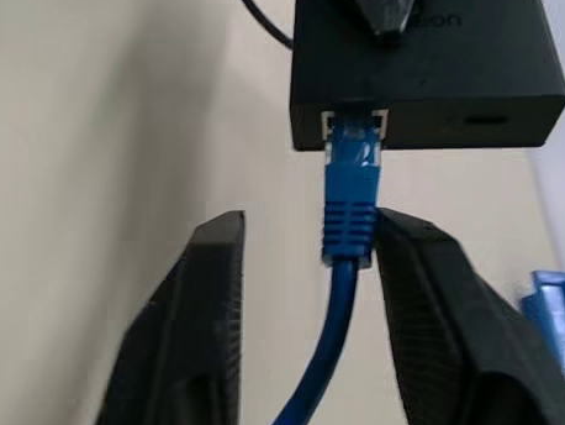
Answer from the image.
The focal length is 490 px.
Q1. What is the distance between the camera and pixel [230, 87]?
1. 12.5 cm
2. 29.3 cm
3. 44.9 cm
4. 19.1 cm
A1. 2

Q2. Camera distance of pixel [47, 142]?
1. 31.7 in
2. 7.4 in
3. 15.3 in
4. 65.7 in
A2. 2

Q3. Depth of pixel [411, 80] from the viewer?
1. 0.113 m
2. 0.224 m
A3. 1

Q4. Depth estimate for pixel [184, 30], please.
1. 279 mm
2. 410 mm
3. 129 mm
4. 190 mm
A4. 1

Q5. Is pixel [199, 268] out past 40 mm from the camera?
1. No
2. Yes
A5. 2

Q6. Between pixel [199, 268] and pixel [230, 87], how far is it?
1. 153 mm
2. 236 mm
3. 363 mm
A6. 2

